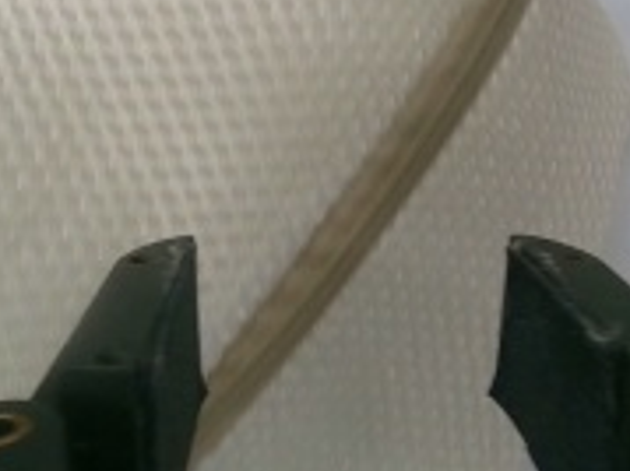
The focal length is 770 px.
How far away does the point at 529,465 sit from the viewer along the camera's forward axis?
0.178m

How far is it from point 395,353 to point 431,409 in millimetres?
16

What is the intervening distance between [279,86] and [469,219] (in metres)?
0.052

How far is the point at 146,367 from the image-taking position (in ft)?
0.242

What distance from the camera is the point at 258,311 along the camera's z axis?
145 mm

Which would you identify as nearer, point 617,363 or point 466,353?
point 617,363

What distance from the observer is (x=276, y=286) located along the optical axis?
0.148 metres

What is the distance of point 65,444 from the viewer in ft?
0.225

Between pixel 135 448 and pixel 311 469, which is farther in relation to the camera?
pixel 311 469

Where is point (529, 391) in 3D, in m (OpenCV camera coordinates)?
(0.026, 0.019, 0.092)

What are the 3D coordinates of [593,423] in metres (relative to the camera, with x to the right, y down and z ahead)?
(0.028, 0.019, 0.076)

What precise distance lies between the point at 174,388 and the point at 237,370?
0.188ft

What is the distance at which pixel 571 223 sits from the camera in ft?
0.628

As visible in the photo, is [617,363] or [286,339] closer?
[617,363]

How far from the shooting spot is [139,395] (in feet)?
0.237

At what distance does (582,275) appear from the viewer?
0.089 m

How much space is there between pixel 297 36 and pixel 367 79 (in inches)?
0.66
